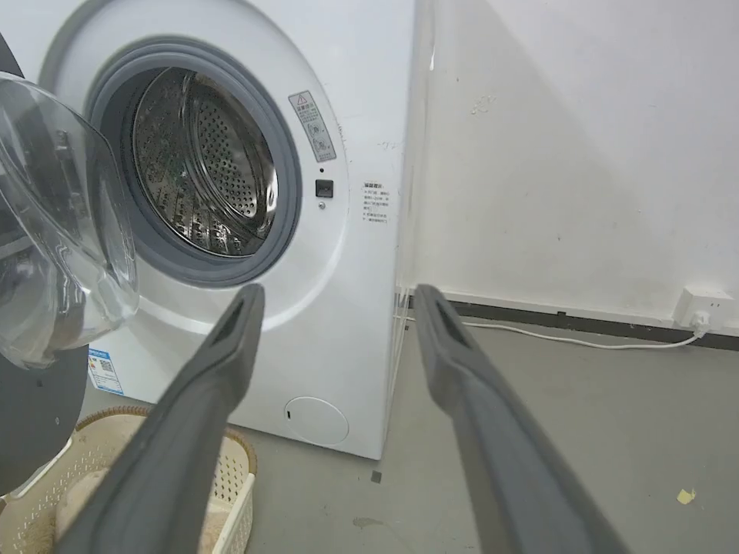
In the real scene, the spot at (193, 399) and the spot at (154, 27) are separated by 51.8 centimetres, point to point.
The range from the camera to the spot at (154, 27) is 41.2 centimetres.
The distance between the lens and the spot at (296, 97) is 42.2 centimetres.
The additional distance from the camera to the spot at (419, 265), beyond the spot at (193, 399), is 98.7 centimetres.
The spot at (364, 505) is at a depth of 60.6 centimetres.
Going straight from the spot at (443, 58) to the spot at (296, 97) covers 54.0 centimetres.
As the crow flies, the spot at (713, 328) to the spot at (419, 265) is 69.8 centimetres.
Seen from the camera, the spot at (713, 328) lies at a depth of 94.5 centimetres.
